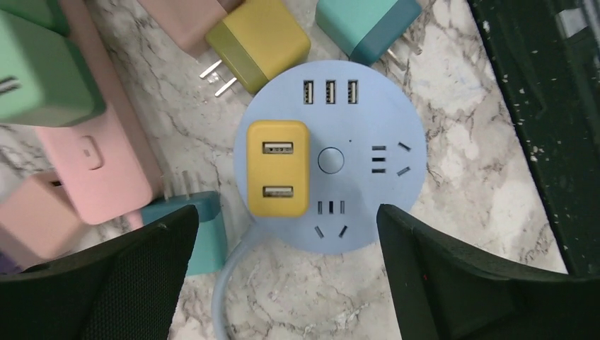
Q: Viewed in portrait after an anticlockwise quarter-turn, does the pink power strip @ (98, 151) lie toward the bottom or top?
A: Bottom.
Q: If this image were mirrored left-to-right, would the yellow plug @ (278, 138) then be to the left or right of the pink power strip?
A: Left.
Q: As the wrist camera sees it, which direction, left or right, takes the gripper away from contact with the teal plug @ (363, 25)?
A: Left.
